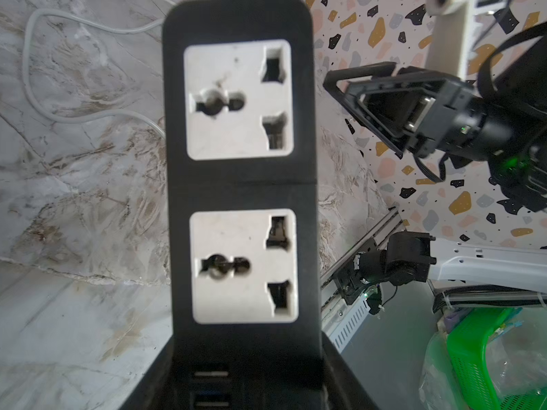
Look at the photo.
### What's the camera's distance to the point at <507, 267>?
Options: 404 millimeters | 724 millimeters | 226 millimeters | 126 millimeters
404 millimeters

### Could you estimate how far the point at <288, 113> is from the camera?
Options: 14 millimeters | 40 millimeters | 23 millimeters | 67 millimeters
67 millimeters

### How far off is the point at <15, 304> from whoever took this picture?
Options: 196 millimeters | 99 millimeters
196 millimeters

